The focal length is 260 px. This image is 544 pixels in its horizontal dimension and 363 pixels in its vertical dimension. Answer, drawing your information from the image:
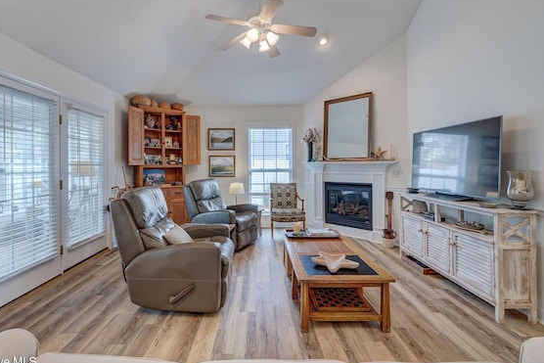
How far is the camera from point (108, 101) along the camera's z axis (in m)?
3.84

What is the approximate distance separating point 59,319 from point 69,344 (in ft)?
1.49

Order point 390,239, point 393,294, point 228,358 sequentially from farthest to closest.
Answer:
point 390,239 > point 393,294 > point 228,358

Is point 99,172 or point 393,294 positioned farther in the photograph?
point 99,172

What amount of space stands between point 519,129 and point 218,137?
458 centimetres

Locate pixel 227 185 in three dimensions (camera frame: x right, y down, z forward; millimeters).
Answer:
(-981, 75, 5560)

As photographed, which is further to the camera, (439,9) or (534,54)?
(439,9)

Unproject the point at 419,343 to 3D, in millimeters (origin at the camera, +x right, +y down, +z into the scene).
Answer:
(1043, 1154, 1942)

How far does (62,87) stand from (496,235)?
15.3 ft

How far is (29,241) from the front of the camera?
254 centimetres

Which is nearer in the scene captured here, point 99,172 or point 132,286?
point 132,286

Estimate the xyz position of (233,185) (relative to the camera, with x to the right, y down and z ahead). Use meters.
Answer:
(-0.75, 0.07, 4.89)

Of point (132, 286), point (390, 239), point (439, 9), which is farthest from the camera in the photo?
point (390, 239)

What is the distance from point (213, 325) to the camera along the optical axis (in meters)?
2.10

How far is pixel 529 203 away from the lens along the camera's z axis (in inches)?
91.4

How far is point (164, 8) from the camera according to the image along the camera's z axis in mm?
2904

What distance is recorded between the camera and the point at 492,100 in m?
2.65

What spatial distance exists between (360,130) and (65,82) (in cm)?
436

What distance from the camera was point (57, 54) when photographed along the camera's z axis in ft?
8.91

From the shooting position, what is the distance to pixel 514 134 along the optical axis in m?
2.45

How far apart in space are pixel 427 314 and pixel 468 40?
2.89 meters

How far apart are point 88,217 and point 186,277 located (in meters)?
2.24

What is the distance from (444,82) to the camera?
10.8 feet
